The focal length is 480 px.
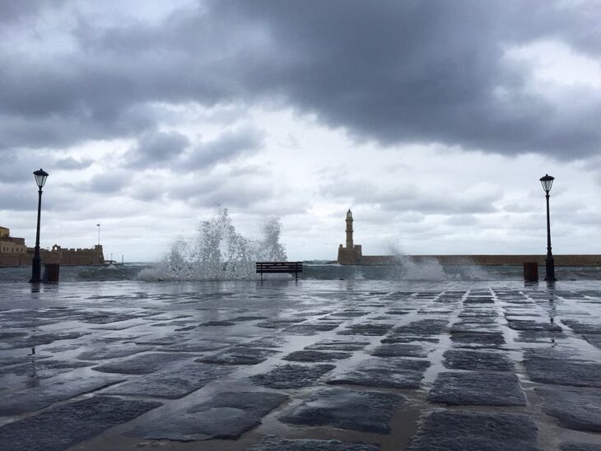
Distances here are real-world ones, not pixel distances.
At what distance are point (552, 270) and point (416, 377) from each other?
58.5 feet

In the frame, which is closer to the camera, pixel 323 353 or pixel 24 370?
pixel 24 370

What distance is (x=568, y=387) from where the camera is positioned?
293cm

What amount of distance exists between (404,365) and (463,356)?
66 cm

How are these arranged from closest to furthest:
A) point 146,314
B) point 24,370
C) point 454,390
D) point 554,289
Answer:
1. point 454,390
2. point 24,370
3. point 146,314
4. point 554,289

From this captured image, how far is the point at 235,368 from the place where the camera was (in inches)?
139

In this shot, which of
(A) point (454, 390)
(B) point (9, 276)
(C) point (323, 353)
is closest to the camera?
(A) point (454, 390)

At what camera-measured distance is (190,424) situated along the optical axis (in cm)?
224

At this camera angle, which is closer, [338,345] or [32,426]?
[32,426]

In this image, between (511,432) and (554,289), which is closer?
(511,432)

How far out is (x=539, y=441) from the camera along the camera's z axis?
2.00 metres

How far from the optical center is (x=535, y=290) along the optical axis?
13406mm

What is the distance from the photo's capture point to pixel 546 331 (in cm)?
540

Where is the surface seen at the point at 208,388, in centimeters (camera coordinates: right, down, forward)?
(-56, 99, 294)

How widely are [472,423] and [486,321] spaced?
4.48m

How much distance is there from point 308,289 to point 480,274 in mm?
26898

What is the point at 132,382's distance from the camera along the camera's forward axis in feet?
10.1

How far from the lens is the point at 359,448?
75.9 inches

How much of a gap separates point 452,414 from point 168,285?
16.2 m

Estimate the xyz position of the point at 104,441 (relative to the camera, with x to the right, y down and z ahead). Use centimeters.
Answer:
(-82, 90, 202)

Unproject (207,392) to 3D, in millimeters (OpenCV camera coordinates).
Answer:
(-544, 975, 2818)

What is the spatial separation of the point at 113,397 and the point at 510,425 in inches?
81.5

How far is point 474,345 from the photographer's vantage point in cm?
451
